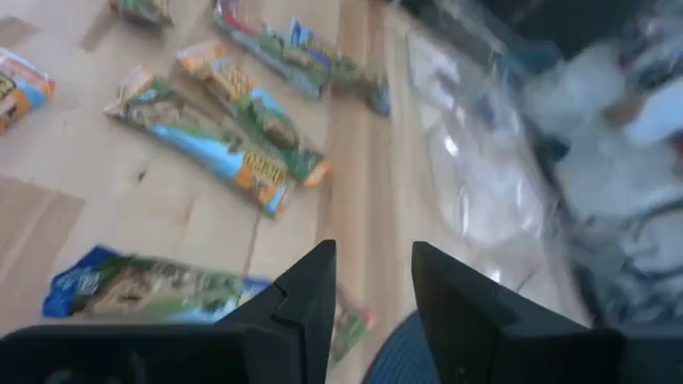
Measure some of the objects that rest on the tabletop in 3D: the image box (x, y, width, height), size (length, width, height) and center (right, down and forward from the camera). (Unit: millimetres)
snack bar wrapper: [105, 67, 185, 147], [128, 36, 17], [-91, -33, 236] mm
snack bar wrapper: [177, 42, 153, 145], [140, 36, 18], [-65, -59, 272] mm

